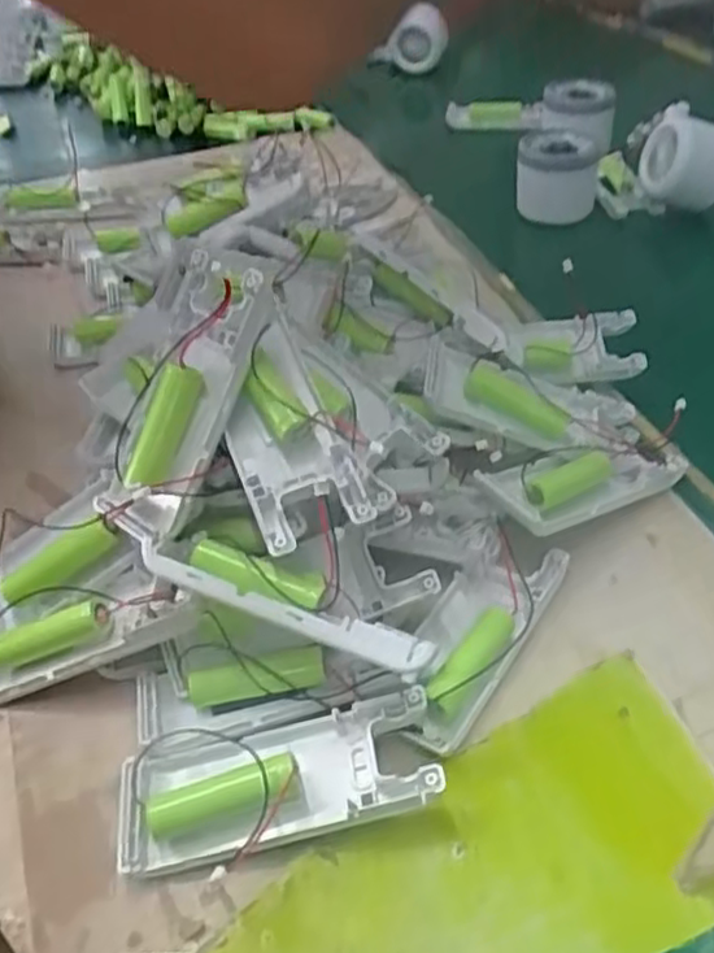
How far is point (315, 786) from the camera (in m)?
0.272
